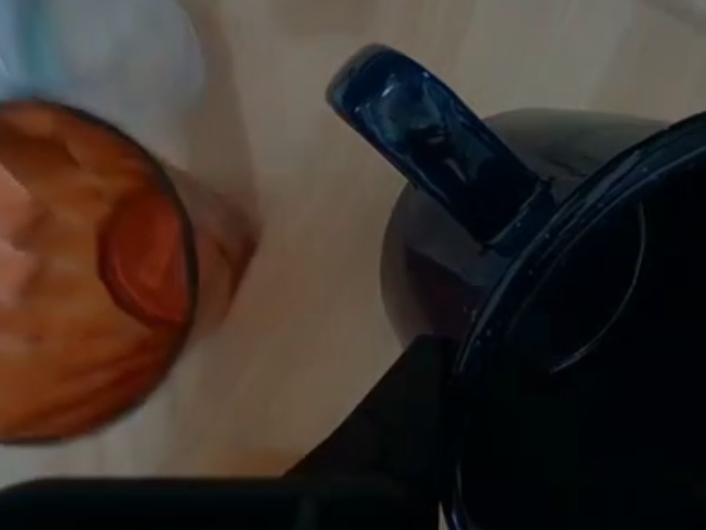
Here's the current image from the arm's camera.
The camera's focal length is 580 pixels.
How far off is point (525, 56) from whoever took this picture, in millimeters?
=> Approx. 207mm
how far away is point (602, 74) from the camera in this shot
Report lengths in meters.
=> Approx. 0.206m
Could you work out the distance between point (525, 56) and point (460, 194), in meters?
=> Approx. 0.138m
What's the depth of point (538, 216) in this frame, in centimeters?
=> Approx. 9.1cm
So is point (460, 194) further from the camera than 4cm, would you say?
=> Yes
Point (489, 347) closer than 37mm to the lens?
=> No
